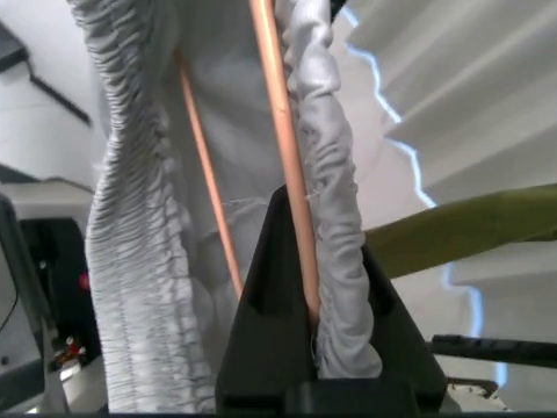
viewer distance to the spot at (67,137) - 1.0 metres
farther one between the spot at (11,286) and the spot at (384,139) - the spot at (384,139)
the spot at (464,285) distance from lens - 1.4 metres
